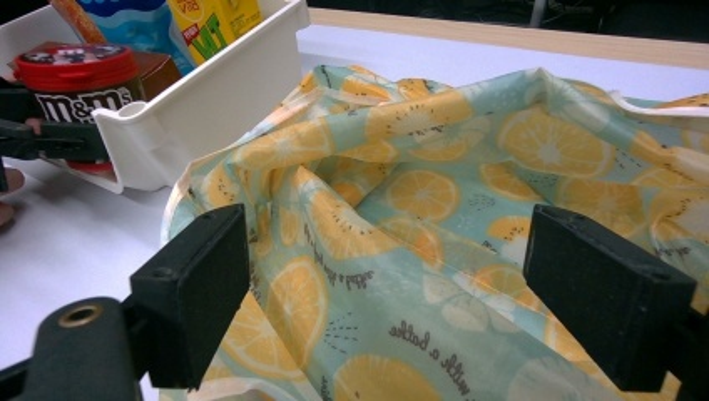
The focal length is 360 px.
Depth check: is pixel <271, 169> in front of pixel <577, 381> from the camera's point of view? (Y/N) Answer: N
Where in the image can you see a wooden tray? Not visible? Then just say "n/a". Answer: n/a
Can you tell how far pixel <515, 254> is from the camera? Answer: Depth: 19.8cm.
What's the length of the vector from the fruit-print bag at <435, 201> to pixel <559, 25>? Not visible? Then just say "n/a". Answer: I'd say 179.2cm.
